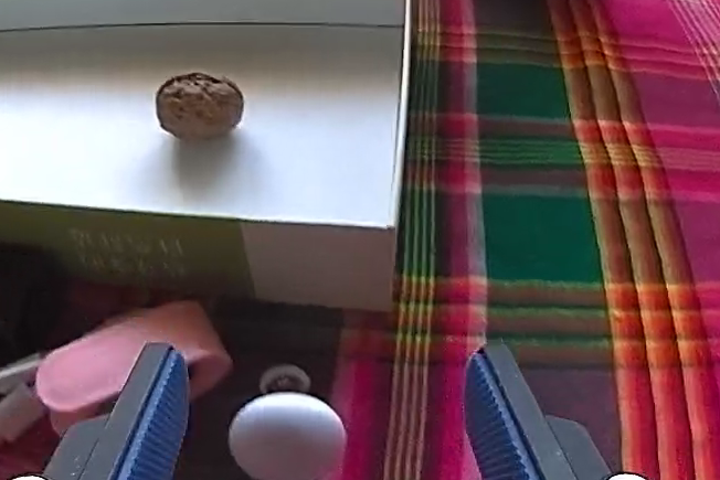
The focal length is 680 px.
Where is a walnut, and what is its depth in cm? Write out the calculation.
Pixel: (199, 104)
Edge pixels: (156, 105), (243, 105)
Size in the image = 243 - 156 = 87 px
Real size ≈ 2.9 cm
Depth = focal length * real size / size in the image = 680 * 2.9 / 87 = 22.7 cm
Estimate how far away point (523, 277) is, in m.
0.19
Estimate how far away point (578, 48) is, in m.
0.27
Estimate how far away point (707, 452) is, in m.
0.14
